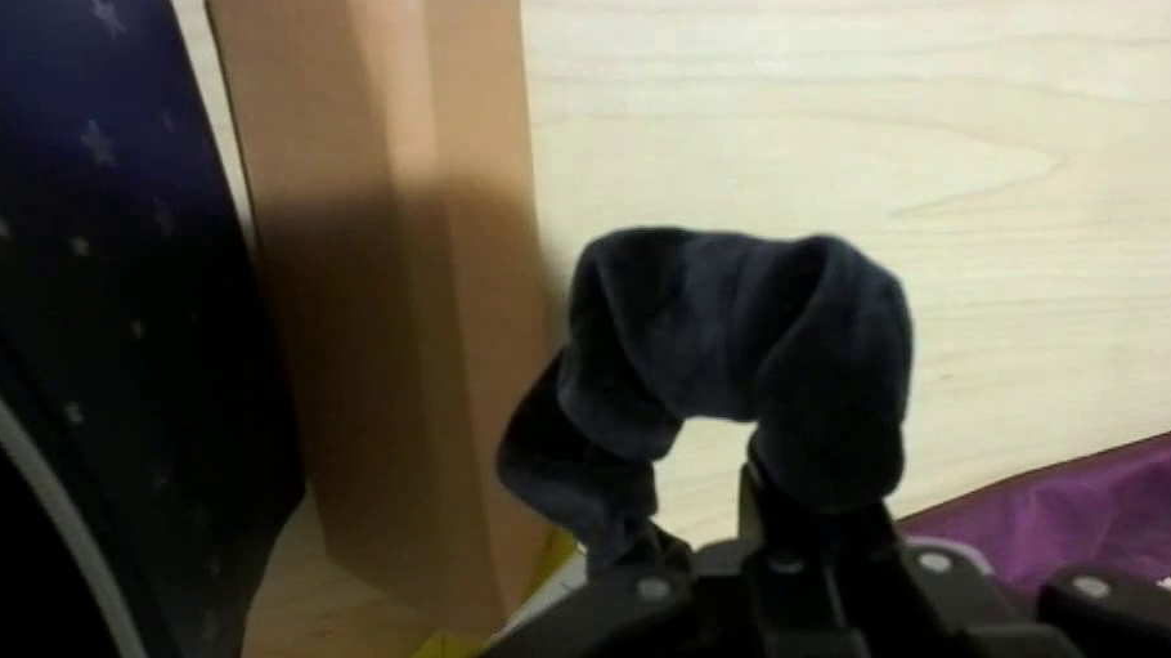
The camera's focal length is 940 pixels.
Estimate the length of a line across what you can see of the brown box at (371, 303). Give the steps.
Real span ≈ 7.5 cm
Edge pixels: (273, 316), (550, 282)
Span in pixels = √((550 − 273)² + (316 − 282)²) = 279 px
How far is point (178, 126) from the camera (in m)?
0.212
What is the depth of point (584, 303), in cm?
14.4
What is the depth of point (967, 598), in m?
0.118
